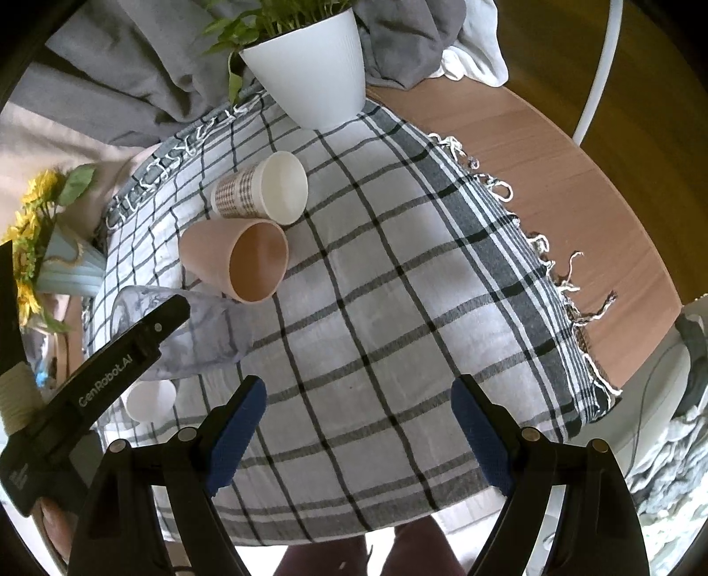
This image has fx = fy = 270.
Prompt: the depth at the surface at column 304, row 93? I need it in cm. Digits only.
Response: 24.5

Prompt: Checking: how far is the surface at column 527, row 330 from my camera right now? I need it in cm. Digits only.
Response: 19.0

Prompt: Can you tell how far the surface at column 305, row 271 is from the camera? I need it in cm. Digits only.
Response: 25.3

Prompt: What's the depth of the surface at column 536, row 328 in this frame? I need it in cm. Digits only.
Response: 18.8

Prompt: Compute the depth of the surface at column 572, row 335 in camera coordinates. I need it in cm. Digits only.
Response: 17.8

